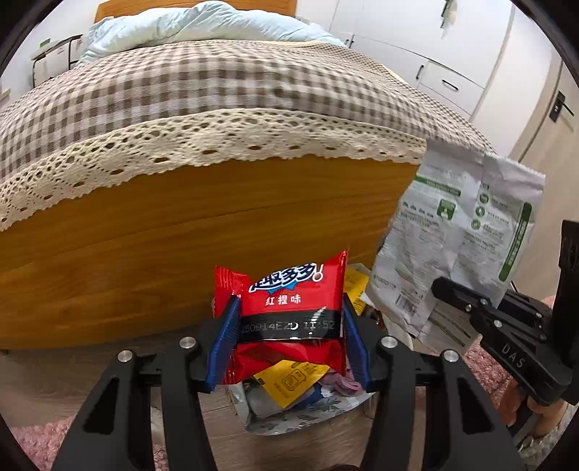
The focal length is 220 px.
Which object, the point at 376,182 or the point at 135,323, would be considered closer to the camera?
the point at 376,182

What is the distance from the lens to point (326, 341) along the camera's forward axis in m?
0.095

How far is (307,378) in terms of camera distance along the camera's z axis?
0.722ft

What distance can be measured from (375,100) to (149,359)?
0.762 feet

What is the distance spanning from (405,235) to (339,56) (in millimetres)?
920

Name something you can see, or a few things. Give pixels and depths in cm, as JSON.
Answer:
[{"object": "red snack wrapper", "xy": [286, 319], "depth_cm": 9.8}]

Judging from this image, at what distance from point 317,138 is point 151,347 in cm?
46.9

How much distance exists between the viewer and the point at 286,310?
3.95 inches

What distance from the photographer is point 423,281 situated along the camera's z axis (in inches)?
6.25

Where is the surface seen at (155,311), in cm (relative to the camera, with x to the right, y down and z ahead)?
(-18.4, 9.4, 26.4)

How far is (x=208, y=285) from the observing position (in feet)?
0.855

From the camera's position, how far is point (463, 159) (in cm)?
12.1

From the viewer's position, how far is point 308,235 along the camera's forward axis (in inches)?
10.09

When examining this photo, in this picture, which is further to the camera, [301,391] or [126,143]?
[301,391]

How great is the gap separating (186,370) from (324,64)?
9.48 inches

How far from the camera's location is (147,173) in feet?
0.366

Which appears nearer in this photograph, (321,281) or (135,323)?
(321,281)

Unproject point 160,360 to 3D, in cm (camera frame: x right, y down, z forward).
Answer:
(-4.8, 4.4, 6.5)
